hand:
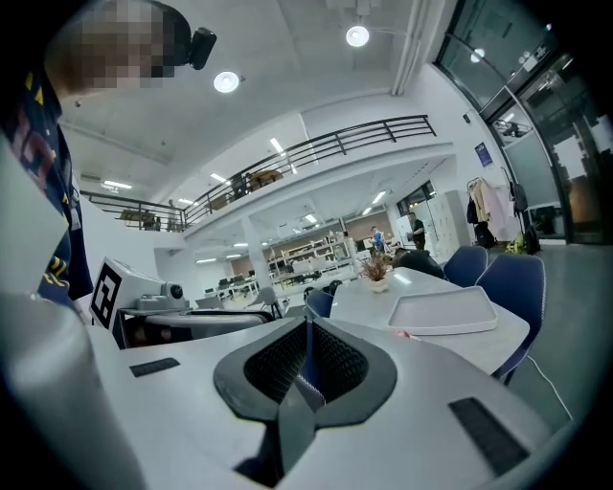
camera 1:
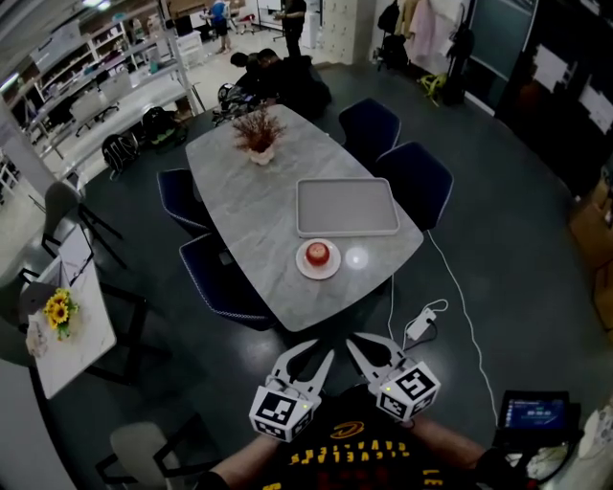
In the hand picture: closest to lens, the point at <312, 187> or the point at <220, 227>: the point at <312, 187>
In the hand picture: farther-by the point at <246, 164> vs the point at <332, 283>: 2.58 metres
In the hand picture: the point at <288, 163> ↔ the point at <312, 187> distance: 0.99 metres
